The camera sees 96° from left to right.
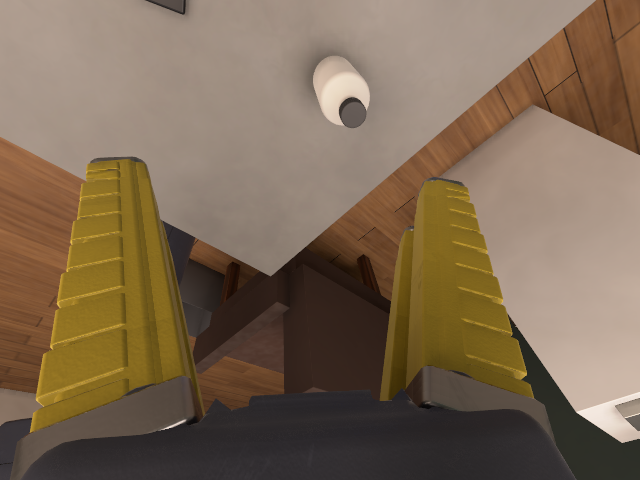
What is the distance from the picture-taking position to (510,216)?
1146mm

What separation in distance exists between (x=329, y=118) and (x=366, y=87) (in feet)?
0.203

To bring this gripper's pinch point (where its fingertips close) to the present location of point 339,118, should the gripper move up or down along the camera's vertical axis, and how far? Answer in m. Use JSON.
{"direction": "up", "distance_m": 0.148}

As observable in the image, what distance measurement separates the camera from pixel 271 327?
4.178 feet

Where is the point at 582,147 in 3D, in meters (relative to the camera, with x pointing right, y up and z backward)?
(0.972, 0.342, -1.075)

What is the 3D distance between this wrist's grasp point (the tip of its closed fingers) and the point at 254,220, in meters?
0.537

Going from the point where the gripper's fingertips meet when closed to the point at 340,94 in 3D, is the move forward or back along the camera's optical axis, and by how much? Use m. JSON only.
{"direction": "forward", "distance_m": 0.226}

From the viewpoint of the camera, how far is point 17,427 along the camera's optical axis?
51.1cm

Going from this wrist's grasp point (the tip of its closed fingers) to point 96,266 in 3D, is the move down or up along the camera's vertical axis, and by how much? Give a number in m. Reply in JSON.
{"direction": "down", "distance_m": 0.024}

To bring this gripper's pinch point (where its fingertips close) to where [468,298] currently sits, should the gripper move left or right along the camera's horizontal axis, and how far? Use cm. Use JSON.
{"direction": "right", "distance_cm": 5.5}

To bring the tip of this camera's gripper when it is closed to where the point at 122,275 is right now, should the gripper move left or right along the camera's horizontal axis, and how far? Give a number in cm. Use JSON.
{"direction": "left", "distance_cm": 3.6}

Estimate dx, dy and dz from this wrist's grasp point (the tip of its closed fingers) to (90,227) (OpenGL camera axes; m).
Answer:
(-0.052, -0.013, 0.062)

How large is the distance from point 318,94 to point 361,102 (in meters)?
0.088

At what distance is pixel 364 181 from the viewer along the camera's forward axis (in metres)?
0.626

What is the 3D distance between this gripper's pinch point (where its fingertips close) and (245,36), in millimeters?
423

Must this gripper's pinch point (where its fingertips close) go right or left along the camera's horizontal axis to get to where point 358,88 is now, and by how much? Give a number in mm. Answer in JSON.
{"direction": "right", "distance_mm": 63}

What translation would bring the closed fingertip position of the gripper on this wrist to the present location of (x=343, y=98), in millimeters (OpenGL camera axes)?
(44, 163, -224)

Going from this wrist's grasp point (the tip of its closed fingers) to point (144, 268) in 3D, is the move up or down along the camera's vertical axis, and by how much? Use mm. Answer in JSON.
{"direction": "down", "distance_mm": 24}

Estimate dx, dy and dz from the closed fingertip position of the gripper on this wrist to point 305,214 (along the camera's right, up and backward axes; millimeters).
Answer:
(-20, 42, -522)

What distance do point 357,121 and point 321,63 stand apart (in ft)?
0.547
